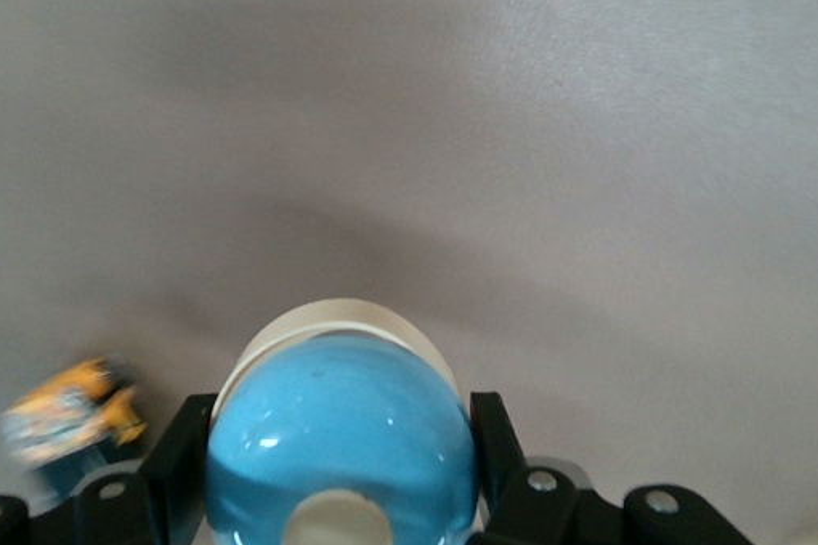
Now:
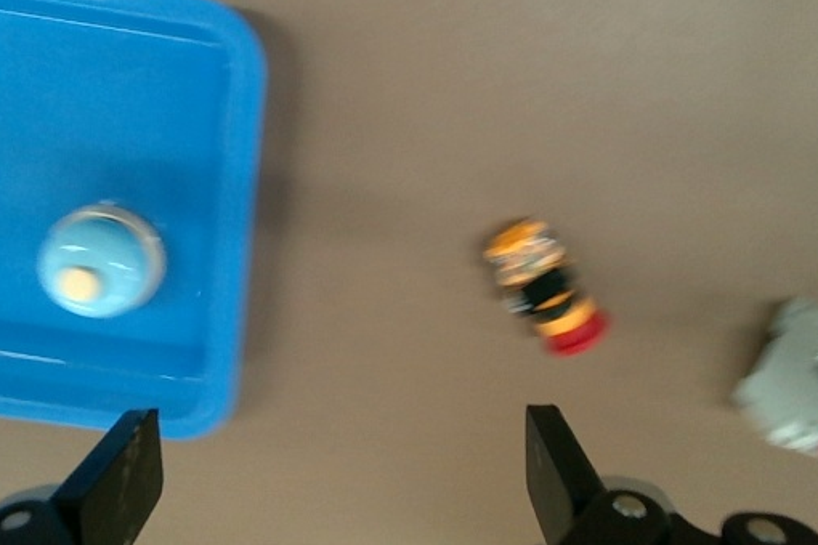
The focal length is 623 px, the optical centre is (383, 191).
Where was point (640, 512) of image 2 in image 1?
on the gripper
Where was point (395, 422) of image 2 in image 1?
out of view
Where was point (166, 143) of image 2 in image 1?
out of view
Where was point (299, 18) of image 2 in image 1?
out of view
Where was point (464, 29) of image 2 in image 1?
out of view
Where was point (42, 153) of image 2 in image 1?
out of view
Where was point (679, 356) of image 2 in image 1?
out of view
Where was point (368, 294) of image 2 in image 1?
out of view
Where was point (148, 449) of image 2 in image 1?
on the gripper
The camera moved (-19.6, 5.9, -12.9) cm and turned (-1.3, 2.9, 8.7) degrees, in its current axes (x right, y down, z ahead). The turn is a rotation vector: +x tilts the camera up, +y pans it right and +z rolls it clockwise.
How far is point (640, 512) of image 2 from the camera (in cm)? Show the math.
Same point in image 1: it moves with the camera, so can't triangulate
Estimated depth ≈ 10.1 cm
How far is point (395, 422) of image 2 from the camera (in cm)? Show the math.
Same point in image 1: out of view, so can't triangulate
Estimated depth ≈ 41.1 cm
